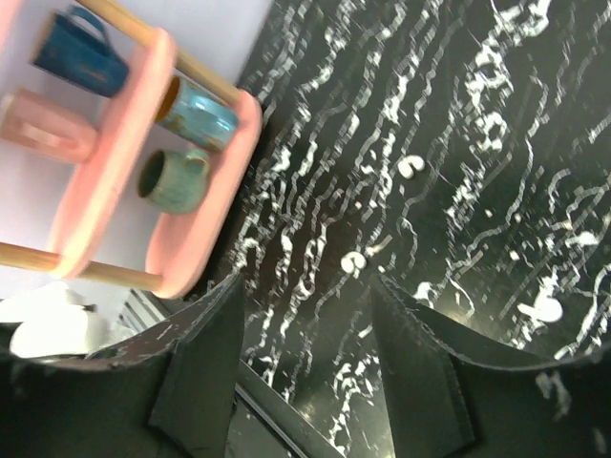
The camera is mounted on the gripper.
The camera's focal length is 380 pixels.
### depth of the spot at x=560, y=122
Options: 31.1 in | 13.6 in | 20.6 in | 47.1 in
13.6 in

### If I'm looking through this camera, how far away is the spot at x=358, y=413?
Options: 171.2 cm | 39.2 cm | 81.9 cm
39.2 cm

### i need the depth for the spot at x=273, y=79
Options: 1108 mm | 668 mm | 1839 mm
668 mm

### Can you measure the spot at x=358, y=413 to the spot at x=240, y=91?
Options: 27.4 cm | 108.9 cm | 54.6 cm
54.6 cm

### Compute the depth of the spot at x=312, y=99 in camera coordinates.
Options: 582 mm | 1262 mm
582 mm

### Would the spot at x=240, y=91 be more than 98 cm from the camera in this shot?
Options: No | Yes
No

